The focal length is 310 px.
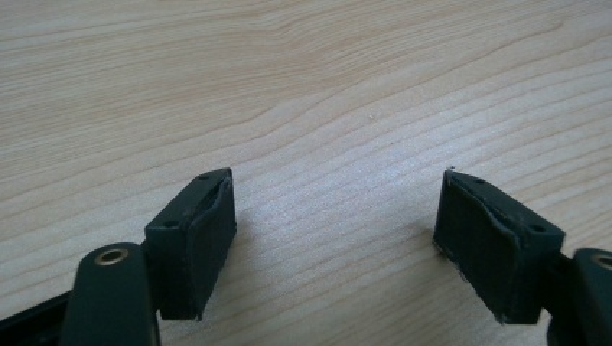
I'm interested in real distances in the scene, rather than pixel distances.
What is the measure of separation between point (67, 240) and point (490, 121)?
0.175 meters

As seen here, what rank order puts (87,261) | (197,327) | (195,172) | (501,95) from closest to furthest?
(87,261), (197,327), (195,172), (501,95)

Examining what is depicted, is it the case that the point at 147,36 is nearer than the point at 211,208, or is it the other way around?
the point at 211,208

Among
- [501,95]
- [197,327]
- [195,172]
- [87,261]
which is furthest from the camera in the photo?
[501,95]

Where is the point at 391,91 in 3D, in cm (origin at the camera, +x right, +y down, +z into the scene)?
(3.9, -3.8, 14.4)

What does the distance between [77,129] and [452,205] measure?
14.5 centimetres

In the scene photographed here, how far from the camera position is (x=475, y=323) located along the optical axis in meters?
0.101

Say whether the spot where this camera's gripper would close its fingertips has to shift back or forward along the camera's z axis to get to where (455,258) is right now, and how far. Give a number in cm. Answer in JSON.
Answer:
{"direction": "back", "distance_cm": 2.9}

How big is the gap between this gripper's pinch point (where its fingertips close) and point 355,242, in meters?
0.019

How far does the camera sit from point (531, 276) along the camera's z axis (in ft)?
0.202

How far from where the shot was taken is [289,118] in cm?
13.5

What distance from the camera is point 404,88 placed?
14.5 centimetres

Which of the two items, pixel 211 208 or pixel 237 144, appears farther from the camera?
pixel 237 144

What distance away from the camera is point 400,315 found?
0.335 ft

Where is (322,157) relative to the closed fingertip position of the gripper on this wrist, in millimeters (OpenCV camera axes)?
(-3, -14, 14)

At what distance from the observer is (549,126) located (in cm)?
13.7

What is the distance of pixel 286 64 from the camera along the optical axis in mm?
149

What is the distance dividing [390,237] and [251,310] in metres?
0.054

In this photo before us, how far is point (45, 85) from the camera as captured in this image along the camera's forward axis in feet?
0.459

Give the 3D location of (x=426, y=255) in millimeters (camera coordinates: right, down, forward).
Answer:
(43, 29, 111)

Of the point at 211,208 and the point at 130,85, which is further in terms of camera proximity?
the point at 130,85

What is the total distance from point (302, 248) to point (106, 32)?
147 millimetres

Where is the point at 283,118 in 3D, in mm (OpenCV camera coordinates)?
(-10, -23, 135)

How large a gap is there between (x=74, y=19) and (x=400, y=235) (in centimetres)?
19.1

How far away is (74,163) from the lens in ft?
0.403

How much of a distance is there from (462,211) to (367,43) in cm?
10.9

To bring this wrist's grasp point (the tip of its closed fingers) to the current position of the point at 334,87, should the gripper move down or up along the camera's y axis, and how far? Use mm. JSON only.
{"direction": "up", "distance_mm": 47}
